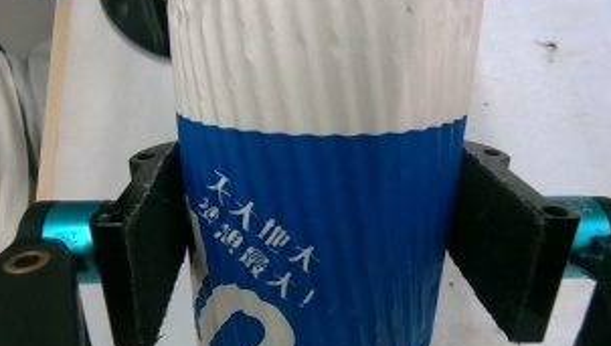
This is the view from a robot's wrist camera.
[request] Can you tell how far the spot at (421, 39) is from the camera?
[a] 44 mm
[b] 71 mm
[reply] b
[request] Estimate the camera's range to the spot at (395, 211).
[a] 79 mm
[b] 43 mm
[c] 264 mm
[d] 144 mm
[reply] a
[request] Which is at less depth: the spot at (512, 217) or the spot at (29, 19)?
[a] the spot at (512, 217)
[b] the spot at (29, 19)
[reply] a
[request] Which is closer to where the photo was taken from, the spot at (175, 257) or the spot at (573, 25)?
[a] the spot at (573, 25)
[b] the spot at (175, 257)
[reply] b
[request] what is distance of the spot at (573, 79) to the camera
[a] 235 mm
[b] 60 mm
[c] 119 mm
[d] 30 mm
[reply] a
[request] Estimate the real-world distance between the spot at (512, 217) and the spot at (573, 25).
[a] 215 mm
[b] 133 mm
[c] 347 mm
[d] 83 mm
[reply] a
